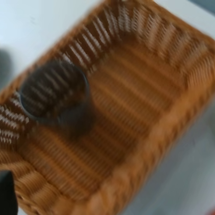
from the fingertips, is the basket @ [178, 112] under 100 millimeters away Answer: no
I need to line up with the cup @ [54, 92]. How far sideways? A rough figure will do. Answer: Measured left/right from the fingertips, the cup @ [54, 92] sits 8 centimeters to the left.
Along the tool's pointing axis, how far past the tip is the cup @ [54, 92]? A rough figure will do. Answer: Along where the gripper points, the separation between its tips and the cup @ [54, 92] is 25 centimeters.
